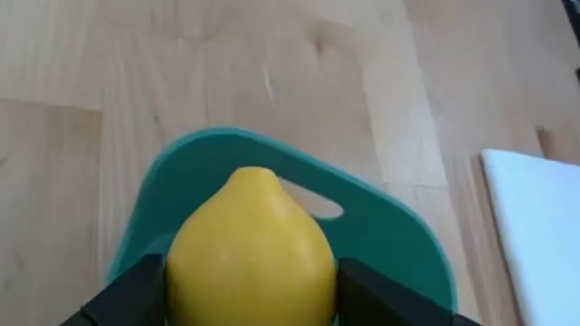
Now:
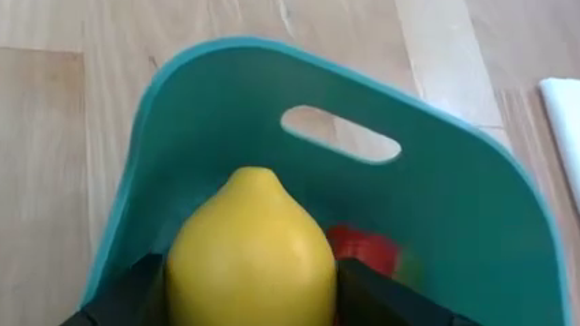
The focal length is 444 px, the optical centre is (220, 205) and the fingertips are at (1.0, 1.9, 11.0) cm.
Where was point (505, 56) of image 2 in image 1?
[454, 128]
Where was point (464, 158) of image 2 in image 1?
[389, 222]
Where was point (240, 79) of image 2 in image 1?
[224, 155]
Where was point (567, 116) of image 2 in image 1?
[501, 180]
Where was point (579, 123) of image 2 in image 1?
[510, 188]
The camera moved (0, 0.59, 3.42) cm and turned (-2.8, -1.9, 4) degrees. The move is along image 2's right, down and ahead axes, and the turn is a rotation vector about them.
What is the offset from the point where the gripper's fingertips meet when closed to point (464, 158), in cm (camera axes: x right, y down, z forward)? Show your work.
Same point in image 1: (389, 222)
Lens distortion: small
With the camera's turn undone = (389, 222) rotated by (2.8, 1.9, -4) degrees = (406, 188)
Parallax in x = 406 - 464 = -58 px
Pixels from centre = 406 - 220 = 186 px
Depth = (focal length * move right - pixels from centre * move ahead) / parallax = (444 * 0 - 186 * 3.42) / (-58) = (0 - 636.12) / (-58) = -636.12 / (-58) = 11.0 cm
Right of the camera = (x - centre x) * depth / focal length = (464 - 220) * 11.0 / 444 = 6.0 cm
Down from the camera = (y - centre y) * depth / focal length = (158 - 205) * 11.0 / 444 = -1.2 cm
Offset = (right, down, depth) - fingertips = (6.0, -1.2, 11.0) - (1.0, 1.9, 11.0) = (5.0, -3.1, 0.0) cm
Between the fingers? no
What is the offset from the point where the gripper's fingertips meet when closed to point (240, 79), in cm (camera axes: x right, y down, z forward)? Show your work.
Same point in image 1: (224, 155)
Lens distortion: small
With the camera's turn undone = (224, 155) rotated by (2.8, 1.9, -4) degrees = (235, 132)
Parallax in y = 132 - 79 = 53 px
Pixels from centre = 132 - 205 = -73 px
Depth = (focal length * move down - pixels from centre * move ahead) / parallax = (444 * 0.59 - (-73) * 3.42) / 53 = (261.96 - (-249.66)) / 53 = 511.62 / 53 = 9.7 cm
Right of the camera = (x - centre x) * depth / focal length = (240 - 220) * 9.7 / 444 = 0.4 cm
Down from the camera = (y - centre y) * depth / focal length = (79 - 205) * 9.7 / 444 = -2.8 cm
Offset = (right, down, depth) - fingertips = (0.4, -2.8, 9.7) - (1.0, 1.9, 11.0) = (-0.6, -4.7, -1.3) cm
Between the fingers? no
